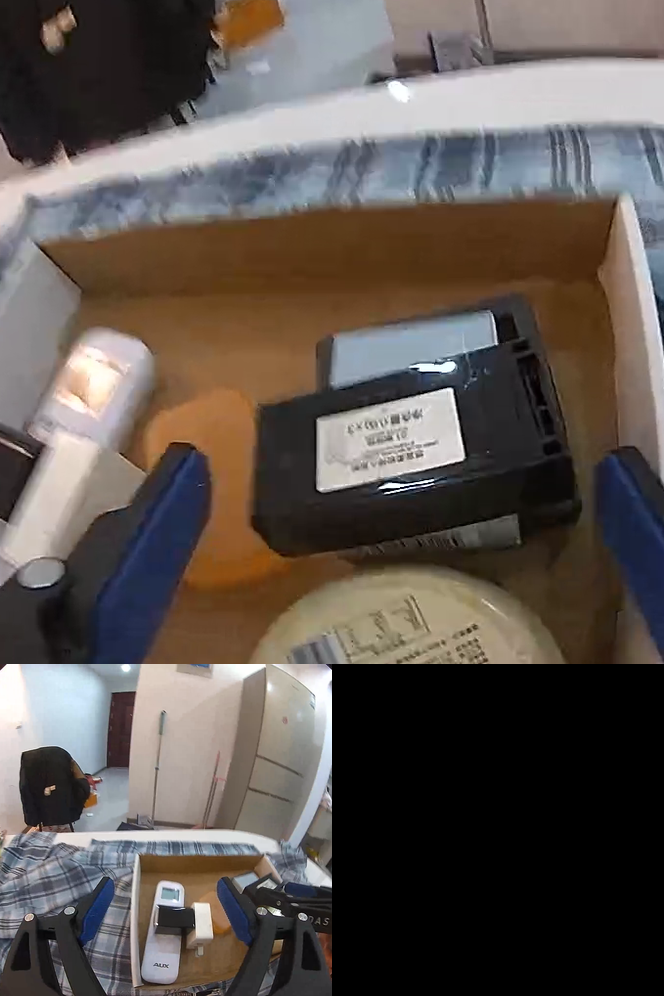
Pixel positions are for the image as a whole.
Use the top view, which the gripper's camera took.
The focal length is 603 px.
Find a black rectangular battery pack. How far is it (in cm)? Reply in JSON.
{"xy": [414, 465], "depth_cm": 12.0}
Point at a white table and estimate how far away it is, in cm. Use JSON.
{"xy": [497, 94], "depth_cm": 28.8}
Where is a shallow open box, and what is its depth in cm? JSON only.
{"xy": [635, 323], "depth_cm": 15.2}
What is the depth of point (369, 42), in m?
1.82
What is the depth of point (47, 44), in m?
1.09
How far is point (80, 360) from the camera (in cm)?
21.3
